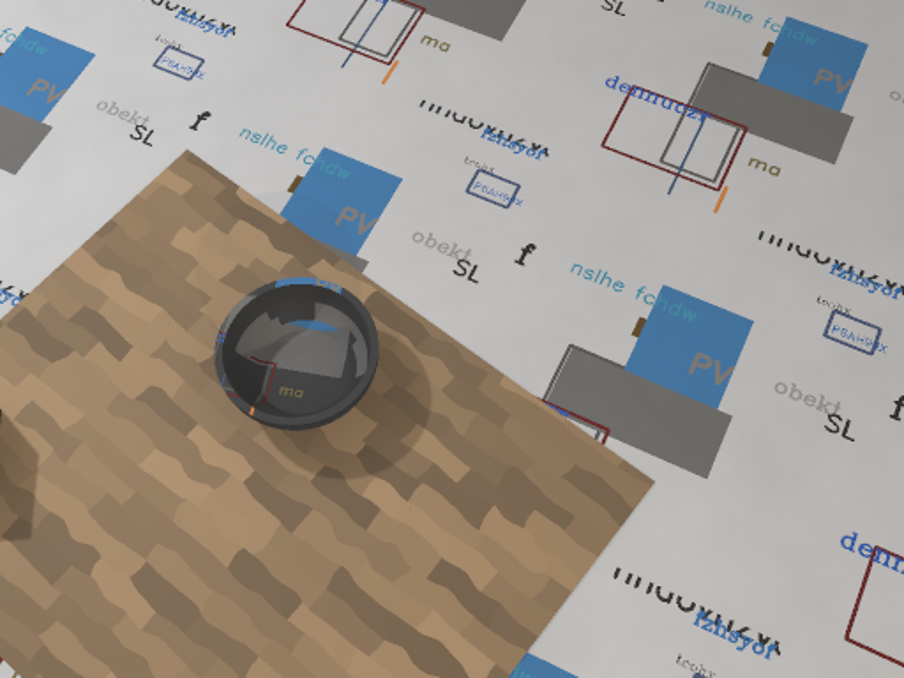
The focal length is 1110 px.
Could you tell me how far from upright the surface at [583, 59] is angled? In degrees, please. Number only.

90

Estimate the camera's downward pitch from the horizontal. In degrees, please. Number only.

64

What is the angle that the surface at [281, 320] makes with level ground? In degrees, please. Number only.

51

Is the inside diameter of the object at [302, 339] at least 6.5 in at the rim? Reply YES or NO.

NO.

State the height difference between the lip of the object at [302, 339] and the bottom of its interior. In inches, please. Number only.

1.2

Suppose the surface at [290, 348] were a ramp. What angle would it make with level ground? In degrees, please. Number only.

0

